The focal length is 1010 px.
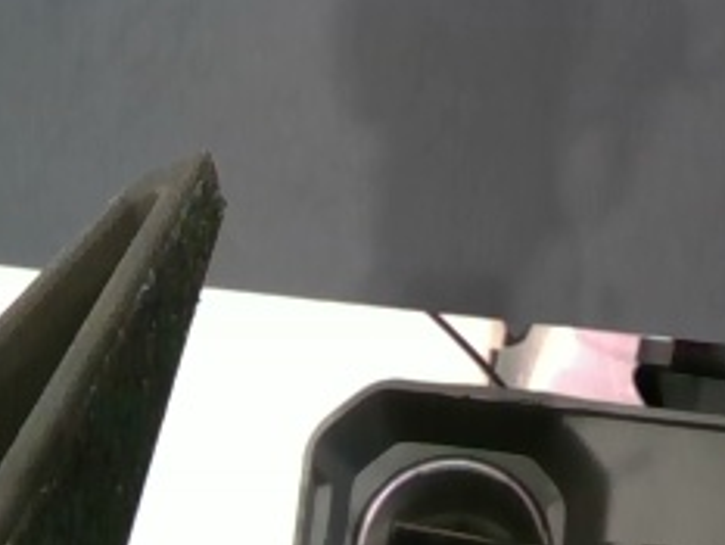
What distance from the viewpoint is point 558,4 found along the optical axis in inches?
14.39

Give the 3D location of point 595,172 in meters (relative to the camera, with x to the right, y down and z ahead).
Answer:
(0.093, -0.040, 0.392)

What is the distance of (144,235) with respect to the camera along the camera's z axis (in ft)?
0.359

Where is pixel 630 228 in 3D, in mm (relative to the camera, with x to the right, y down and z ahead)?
(109, -18, 400)

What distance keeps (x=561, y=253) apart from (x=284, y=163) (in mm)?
117

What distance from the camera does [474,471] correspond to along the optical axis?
1.550 feet

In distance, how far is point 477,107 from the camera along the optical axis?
0.388m

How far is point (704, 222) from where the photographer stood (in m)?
0.394

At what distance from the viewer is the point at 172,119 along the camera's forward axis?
0.406 m

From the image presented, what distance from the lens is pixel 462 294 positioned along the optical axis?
16.70 inches

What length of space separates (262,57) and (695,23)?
6.46 inches

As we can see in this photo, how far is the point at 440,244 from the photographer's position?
416mm

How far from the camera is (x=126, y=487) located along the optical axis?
10.1cm

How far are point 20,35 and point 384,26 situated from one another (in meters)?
0.137

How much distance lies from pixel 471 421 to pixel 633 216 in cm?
14.2

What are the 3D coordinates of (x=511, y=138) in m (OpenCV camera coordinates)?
(0.059, -0.053, 0.391)

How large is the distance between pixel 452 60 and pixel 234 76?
84mm
